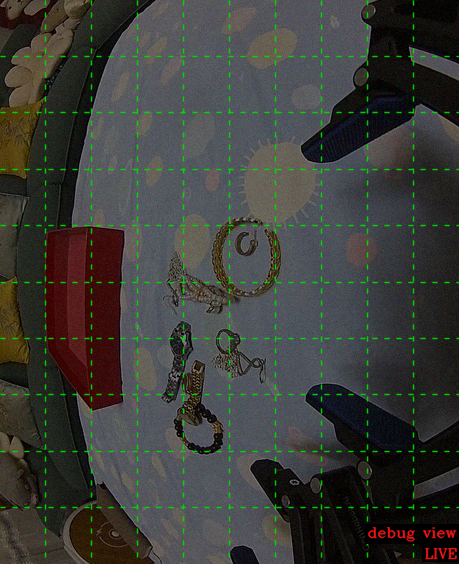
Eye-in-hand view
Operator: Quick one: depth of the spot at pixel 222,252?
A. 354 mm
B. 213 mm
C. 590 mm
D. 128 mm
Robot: B
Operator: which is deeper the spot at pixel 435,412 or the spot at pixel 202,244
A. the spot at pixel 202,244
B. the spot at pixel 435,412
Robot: A
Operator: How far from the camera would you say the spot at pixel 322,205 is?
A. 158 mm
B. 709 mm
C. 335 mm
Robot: A
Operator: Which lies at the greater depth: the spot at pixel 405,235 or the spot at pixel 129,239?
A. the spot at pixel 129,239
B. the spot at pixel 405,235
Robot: A
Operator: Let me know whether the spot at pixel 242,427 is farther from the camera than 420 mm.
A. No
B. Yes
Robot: A
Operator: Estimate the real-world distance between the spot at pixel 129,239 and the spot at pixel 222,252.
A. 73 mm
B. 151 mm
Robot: B
